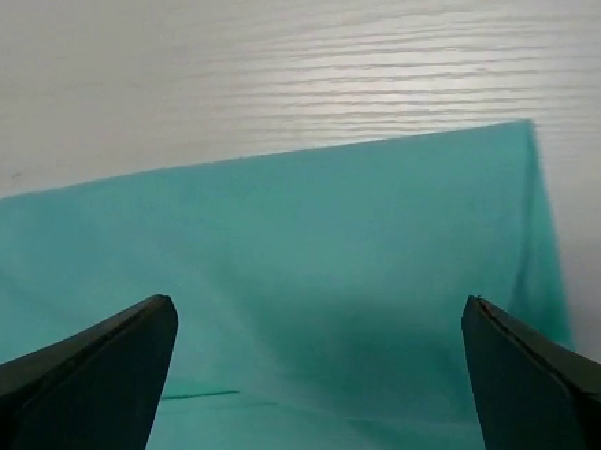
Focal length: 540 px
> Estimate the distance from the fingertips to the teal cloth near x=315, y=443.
about 127 millimeters
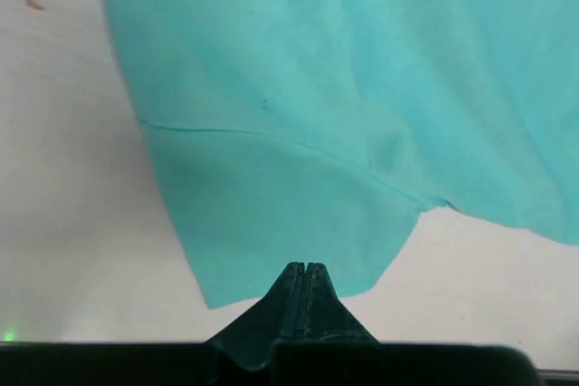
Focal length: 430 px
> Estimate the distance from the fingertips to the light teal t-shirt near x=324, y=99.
about 107 millimeters
